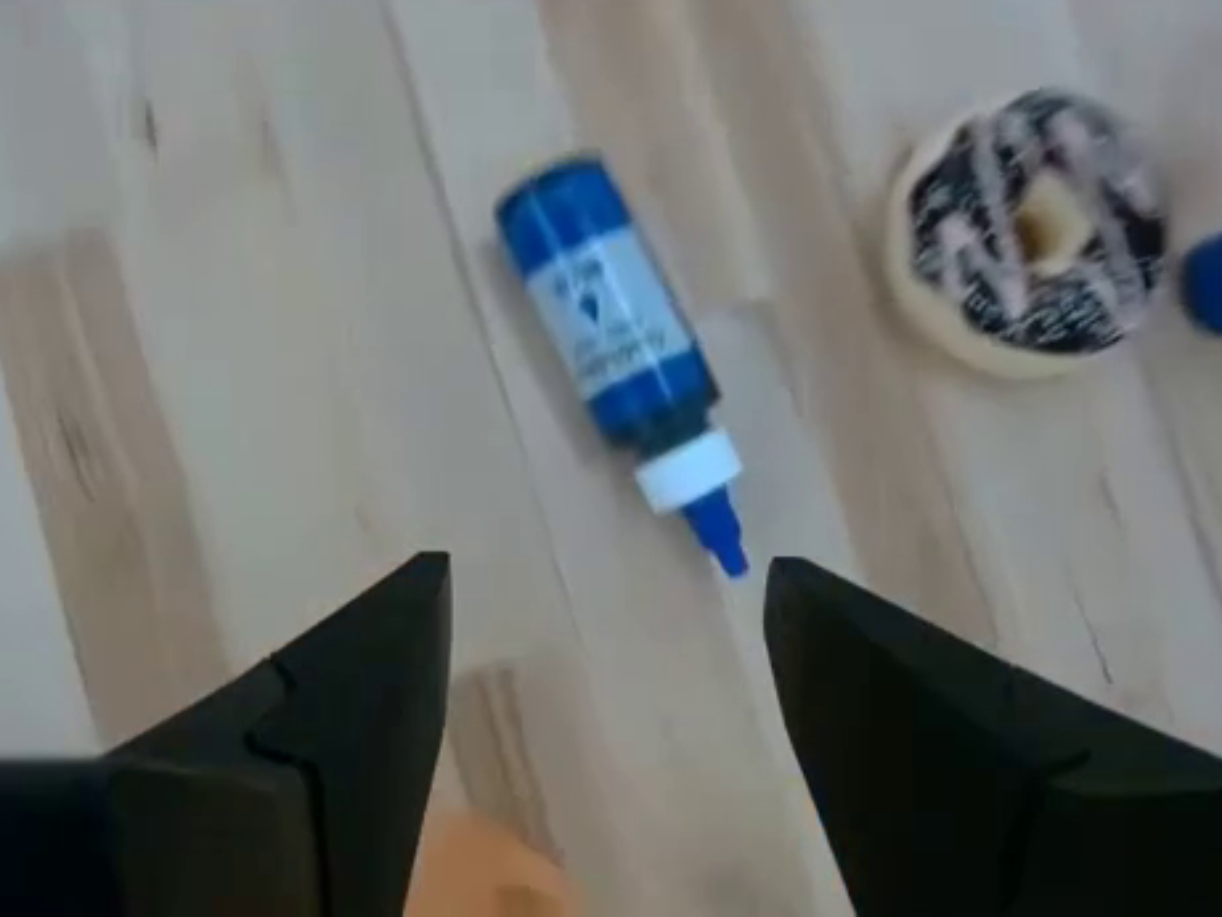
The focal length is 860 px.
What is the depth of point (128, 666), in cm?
23.3
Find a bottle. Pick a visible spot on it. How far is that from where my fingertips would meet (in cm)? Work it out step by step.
Where the fingertips would meet: at (613, 591), depth ≈ 10.9 cm
Bottle: at (579, 255), depth ≈ 22.3 cm
Ahead = object depth - fingertip depth = 22.3 - 10.9 = 11.4 cm
Right of the fingertips ≈ 0.2 cm
Down from the fingertips ≈ -6.8 cm
Total distance = √(ahead² + right² + down²) = √(11.4² + 0.2² + (-6.8)²) = 13.3 cm
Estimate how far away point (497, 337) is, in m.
0.253
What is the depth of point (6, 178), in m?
0.242
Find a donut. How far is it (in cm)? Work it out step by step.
Location: (1027, 210)
Edges: (904, 312), (1149, 164)
Size in the image = √((1149 - 904)² + (312 - 164)²) = 286 px
Actual size ≈ 8.0 cm
Depth = focal length × actual size / size in the image = 860 × 8.0 / 286 = 24.1 cm
